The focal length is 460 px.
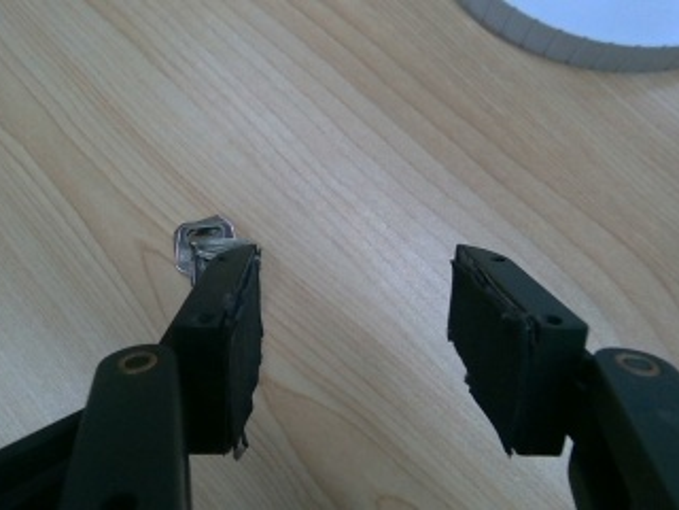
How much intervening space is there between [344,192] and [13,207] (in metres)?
0.138

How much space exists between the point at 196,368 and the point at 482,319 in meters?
0.052

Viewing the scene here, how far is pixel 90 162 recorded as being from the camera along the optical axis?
189 millimetres

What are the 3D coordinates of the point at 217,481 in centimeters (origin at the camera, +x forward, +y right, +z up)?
(16.0, -4.3, -8.0)

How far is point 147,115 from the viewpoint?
194mm

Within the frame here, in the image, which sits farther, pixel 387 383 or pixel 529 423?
pixel 387 383

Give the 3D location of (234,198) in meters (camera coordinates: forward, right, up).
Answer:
(0.185, -0.043, 0.023)

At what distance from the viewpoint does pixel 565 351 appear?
72 mm

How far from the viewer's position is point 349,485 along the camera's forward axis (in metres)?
0.160

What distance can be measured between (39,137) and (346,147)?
5.24 inches

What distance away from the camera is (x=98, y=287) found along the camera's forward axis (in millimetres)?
176

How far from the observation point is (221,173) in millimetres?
188

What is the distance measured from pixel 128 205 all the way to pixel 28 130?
6.0 centimetres

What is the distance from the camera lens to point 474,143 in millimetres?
192

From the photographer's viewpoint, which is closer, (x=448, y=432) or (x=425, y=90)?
(x=448, y=432)

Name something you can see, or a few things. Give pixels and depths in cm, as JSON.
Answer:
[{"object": "keys", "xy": [200, 241], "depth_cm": 17.5}]

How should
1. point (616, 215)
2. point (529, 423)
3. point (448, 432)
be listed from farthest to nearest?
point (616, 215), point (448, 432), point (529, 423)

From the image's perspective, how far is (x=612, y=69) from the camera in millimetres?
198
